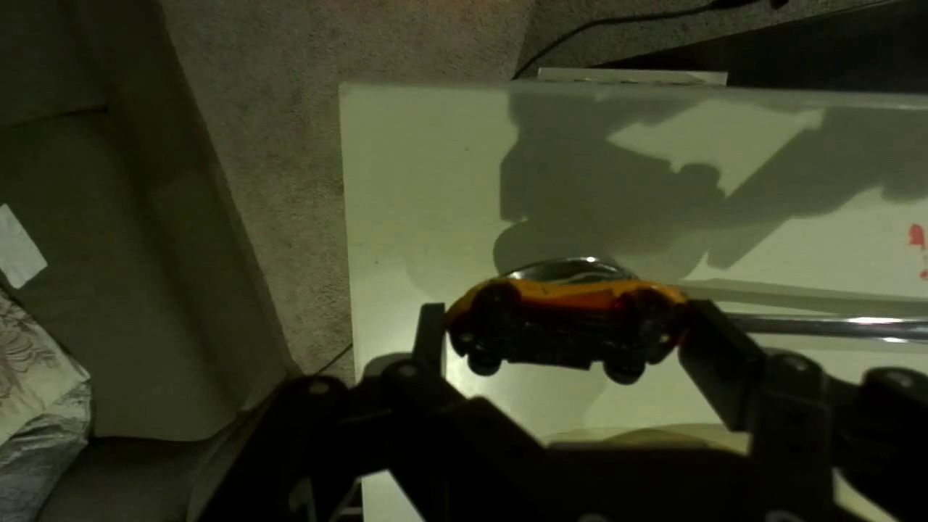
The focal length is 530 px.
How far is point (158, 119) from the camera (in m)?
1.321
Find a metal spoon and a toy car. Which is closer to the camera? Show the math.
Metal spoon: at (568, 270), depth ≈ 18.8 cm
Toy car: at (520, 321), depth ≈ 15.2 cm
Compare the depths: 15.2 < 18.8
Closer: toy car
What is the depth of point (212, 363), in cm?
132.9
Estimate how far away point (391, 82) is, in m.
0.185
